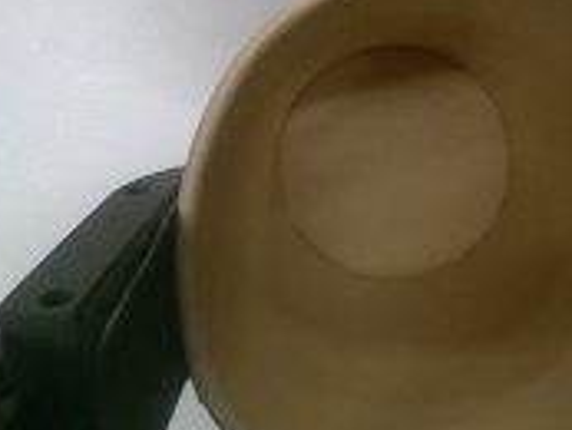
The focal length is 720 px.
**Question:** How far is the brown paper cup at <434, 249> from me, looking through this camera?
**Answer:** 6.3 inches

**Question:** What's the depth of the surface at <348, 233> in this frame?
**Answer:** 6.4 inches

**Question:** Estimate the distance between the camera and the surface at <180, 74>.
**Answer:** 8.9 inches

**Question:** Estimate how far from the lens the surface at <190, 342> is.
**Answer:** 3.4 inches

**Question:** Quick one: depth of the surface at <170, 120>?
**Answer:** 9.0 inches

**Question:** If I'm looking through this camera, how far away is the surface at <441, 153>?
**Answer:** 6.1 inches

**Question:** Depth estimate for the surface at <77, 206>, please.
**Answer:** 9.3 inches

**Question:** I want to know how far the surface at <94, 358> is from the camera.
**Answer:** 2.6 inches

